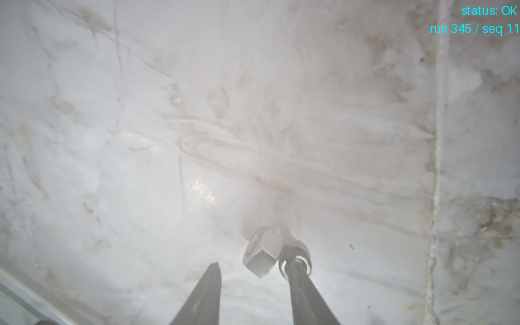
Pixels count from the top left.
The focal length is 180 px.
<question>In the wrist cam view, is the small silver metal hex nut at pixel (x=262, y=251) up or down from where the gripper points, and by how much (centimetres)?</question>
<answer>Up by 0.9 cm</answer>
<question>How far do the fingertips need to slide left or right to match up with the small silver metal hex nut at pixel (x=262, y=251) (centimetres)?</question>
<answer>Right by 0.4 cm</answer>
